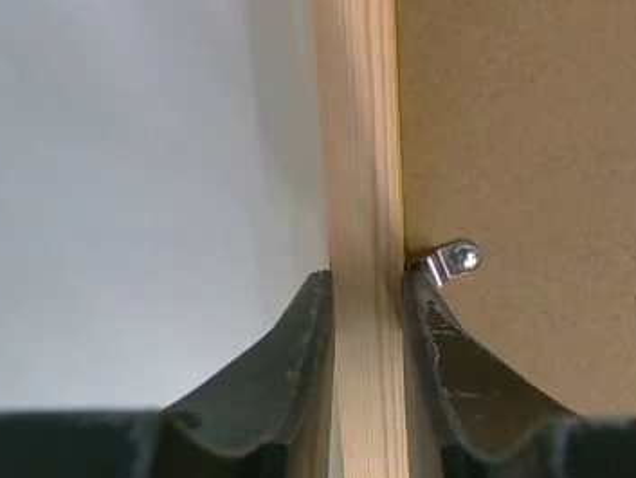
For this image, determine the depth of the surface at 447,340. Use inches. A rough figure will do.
Roughly 4 in from the viewpoint.
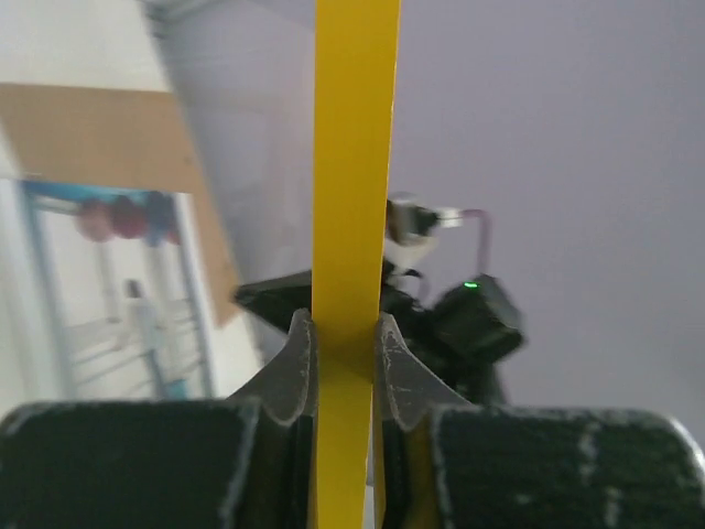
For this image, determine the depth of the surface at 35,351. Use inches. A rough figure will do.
Roughly 18 in from the viewpoint.
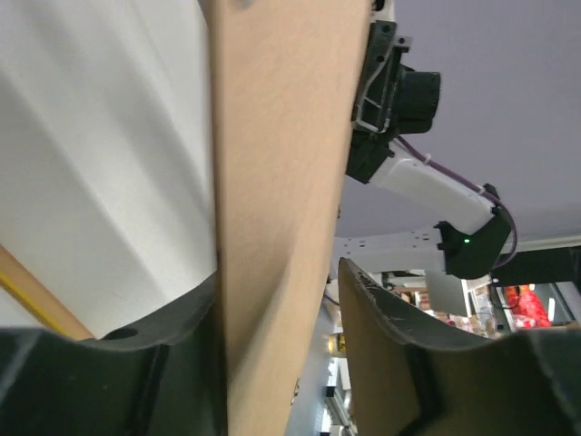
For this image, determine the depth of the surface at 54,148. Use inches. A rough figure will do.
Roughly 14 in from the viewpoint.
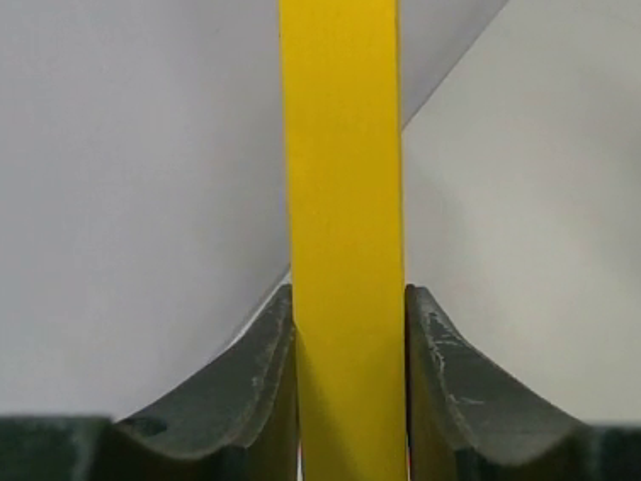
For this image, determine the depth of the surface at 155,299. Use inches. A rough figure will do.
Roughly 28 in from the viewpoint.
